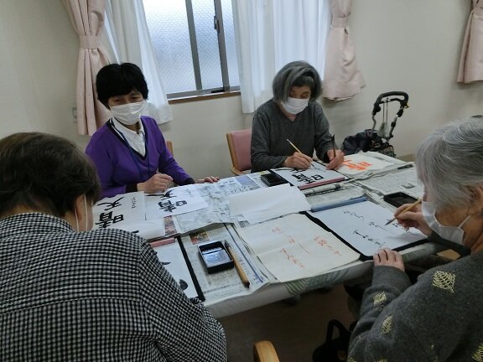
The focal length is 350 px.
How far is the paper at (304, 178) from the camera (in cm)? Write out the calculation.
Opposite edges: (271, 170), (346, 177)
True size ≈ 36.8 cm
Size in the image = √((346 − 271)² + (177 − 170)²) = 75 px
Distance = focal length × true size / size in the image = 350 × 36.8 / 75 = 171.7 cm
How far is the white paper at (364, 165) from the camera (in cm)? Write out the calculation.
Opposite edges: (340, 172), (391, 162)
True size ≈ 26.6 cm
Size in the image = √((391 − 340)² + (172 − 162)²) = 52 px
Distance = focal length × true size / size in the image = 350 × 26.6 / 52 = 179.0 cm
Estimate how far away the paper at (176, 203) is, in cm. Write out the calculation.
Opposite edges: (145, 211), (206, 201)
True size ≈ 26.4 cm
Size in the image = √((206 − 145)² + (211 − 201)²) = 62 px
Distance = focal length × true size / size in the image = 350 × 26.4 / 62 = 149.0 cm
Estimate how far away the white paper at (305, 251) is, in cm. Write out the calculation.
Opposite edges: (236, 225), (359, 257)
True size ≈ 39.1 cm
Size in the image = √((359 − 236)² + (257 − 225)²) = 127 px
Distance = focal length × true size / size in the image = 350 × 39.1 / 127 = 107.8 cm
